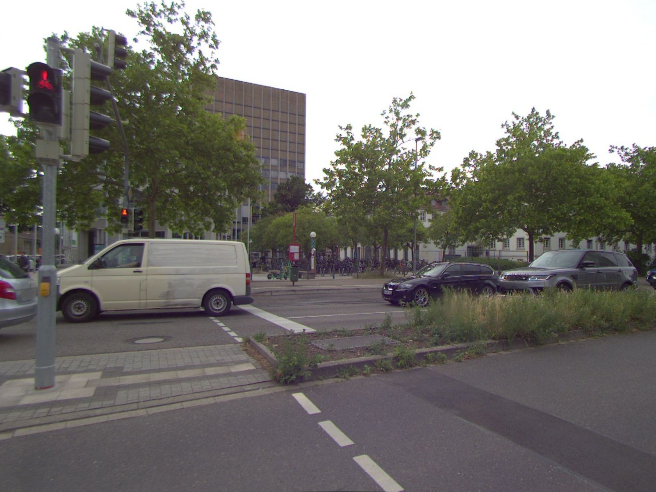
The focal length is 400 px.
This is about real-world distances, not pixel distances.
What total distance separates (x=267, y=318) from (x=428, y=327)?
4.24 m

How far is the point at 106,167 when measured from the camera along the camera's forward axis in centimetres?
2253

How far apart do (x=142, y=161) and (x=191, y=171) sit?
2.00 metres

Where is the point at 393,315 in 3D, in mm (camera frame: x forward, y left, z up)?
(10181, -1683, -1693)

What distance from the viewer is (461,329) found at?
614 cm

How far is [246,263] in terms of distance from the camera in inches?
424

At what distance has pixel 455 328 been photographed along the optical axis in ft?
20.1

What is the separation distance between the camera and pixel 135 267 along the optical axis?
9.83m

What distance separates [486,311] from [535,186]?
27138mm

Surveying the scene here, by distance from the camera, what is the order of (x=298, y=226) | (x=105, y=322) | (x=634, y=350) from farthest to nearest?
(x=298, y=226) > (x=105, y=322) > (x=634, y=350)

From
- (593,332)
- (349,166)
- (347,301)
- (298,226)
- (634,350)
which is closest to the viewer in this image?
(634,350)

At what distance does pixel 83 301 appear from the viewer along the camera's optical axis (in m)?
9.36

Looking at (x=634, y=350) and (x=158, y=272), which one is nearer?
(x=634, y=350)

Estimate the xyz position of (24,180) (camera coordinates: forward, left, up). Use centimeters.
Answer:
(1775, 1283, 267)

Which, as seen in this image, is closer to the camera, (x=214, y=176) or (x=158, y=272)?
(x=158, y=272)

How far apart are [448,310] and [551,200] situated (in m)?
24.9

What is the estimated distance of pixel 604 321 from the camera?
7.95 metres

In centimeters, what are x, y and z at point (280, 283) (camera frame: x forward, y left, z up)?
(1871, 216, -167)

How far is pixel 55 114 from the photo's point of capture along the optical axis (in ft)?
13.9

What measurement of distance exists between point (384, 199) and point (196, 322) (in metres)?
16.3

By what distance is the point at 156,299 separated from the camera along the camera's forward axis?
991 cm

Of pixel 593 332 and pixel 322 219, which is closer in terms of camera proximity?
pixel 593 332

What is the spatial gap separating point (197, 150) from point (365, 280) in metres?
10.2
